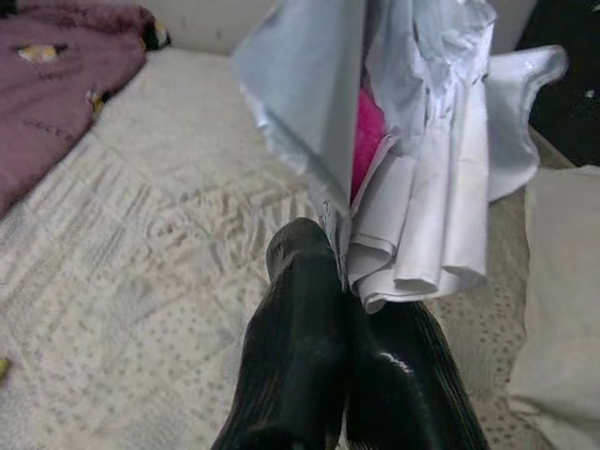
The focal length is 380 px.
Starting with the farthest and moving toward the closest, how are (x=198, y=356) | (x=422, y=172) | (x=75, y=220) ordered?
(x=75, y=220) → (x=198, y=356) → (x=422, y=172)

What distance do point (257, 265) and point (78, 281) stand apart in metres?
0.242

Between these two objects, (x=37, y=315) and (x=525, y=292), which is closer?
(x=37, y=315)

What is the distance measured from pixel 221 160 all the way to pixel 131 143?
0.626 ft

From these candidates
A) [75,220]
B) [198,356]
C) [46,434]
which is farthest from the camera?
[75,220]

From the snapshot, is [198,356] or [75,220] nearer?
[198,356]

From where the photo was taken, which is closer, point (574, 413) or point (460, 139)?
point (460, 139)

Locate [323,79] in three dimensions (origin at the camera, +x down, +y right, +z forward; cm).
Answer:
(-2.6, 0.4, 7.0)

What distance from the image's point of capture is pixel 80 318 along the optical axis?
0.467 m

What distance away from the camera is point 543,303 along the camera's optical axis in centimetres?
51.8

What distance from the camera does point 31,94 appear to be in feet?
2.717

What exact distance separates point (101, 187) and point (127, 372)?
368 millimetres

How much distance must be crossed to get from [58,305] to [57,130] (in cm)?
42.5

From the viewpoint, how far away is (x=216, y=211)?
25.87 inches

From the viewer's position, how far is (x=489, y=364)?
19.58 inches

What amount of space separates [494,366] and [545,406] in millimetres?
80

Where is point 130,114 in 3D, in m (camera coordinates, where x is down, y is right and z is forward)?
(-0.246, -0.390, 0.874)

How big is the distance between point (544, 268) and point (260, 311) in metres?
0.635

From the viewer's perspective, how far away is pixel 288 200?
0.709 metres

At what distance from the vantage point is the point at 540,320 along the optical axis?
0.500 metres

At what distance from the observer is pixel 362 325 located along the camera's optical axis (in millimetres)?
63

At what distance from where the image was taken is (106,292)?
1.645ft

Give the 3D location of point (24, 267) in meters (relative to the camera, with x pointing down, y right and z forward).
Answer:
(0.062, -0.373, 0.514)
